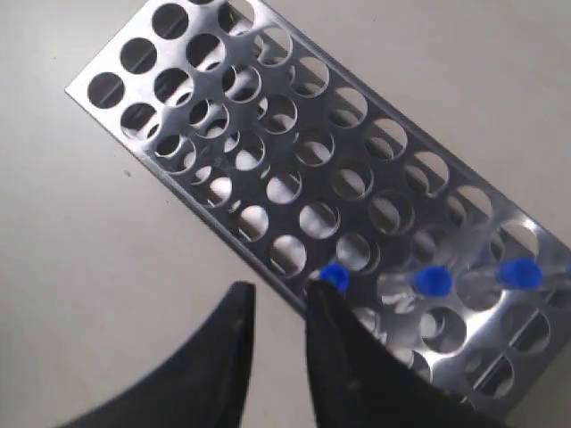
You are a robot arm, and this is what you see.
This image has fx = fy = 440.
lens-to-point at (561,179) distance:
30 centimeters
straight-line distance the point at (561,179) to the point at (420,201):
15 centimeters
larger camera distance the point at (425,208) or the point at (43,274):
the point at (43,274)
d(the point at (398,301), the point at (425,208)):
5 centimeters
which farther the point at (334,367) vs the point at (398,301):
the point at (398,301)
